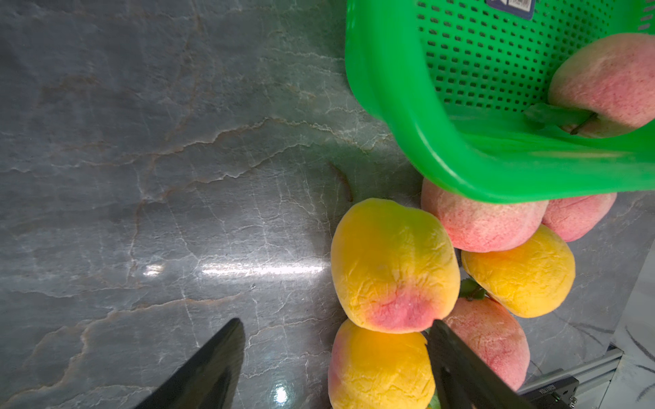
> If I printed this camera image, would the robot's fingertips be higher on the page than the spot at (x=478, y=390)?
yes
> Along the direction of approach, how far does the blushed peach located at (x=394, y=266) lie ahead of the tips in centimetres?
2.7
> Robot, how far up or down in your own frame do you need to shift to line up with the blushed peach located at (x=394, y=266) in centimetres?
0.9 up
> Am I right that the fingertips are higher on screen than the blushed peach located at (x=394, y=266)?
no
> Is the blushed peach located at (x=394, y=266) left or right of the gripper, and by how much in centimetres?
3.1 to the right
